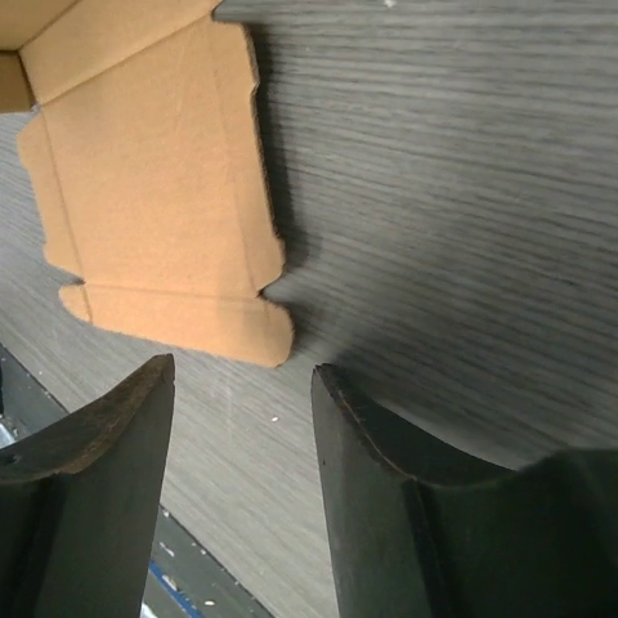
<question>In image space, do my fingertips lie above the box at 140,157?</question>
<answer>no</answer>
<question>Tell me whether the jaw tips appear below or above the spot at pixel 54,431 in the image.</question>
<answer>above</answer>
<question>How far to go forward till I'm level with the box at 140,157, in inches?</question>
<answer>3.1 in</answer>
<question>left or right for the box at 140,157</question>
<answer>left</answer>
